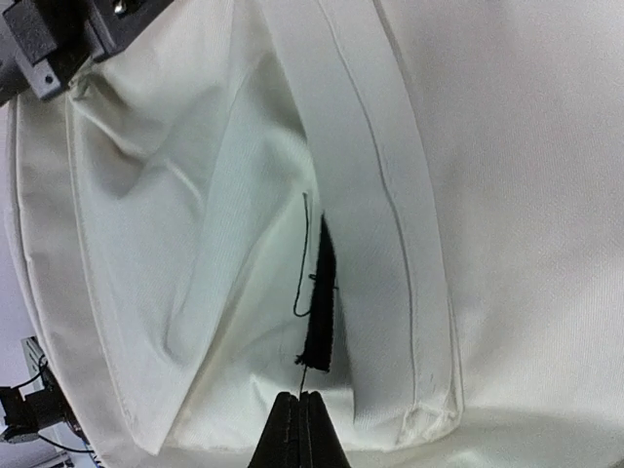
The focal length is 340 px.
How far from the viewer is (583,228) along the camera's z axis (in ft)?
0.297

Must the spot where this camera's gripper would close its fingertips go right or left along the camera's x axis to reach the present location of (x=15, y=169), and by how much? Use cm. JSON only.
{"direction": "left", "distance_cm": 19.4}

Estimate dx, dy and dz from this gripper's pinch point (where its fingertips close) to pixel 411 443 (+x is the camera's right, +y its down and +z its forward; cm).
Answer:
(4.2, 3.4, 2.1)

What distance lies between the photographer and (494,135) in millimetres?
103

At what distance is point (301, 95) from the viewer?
0.390 ft

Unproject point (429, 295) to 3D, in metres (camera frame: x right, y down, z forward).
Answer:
(0.044, 0.022, 0.113)

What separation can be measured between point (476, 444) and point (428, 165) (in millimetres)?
112

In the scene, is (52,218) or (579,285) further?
(52,218)

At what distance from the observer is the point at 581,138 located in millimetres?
88

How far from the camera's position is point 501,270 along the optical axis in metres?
0.107

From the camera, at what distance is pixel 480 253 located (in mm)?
109

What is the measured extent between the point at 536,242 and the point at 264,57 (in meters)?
0.127

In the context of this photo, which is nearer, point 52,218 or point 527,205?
point 527,205

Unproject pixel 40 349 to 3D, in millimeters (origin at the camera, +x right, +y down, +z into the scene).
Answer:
(-555, 241, 525)

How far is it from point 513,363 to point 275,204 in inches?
4.39

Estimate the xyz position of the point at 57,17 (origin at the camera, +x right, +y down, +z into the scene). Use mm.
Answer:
(-98, -86, 88)

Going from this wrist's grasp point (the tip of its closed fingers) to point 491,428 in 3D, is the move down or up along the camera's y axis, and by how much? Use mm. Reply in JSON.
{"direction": "down", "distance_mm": 27}

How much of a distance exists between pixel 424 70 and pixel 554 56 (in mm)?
52

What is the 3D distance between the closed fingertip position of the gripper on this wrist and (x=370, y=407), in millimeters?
31

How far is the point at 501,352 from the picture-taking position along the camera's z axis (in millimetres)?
107

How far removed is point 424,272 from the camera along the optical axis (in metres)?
0.113

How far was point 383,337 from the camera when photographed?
11.6 centimetres

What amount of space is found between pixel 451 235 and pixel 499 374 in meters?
0.059
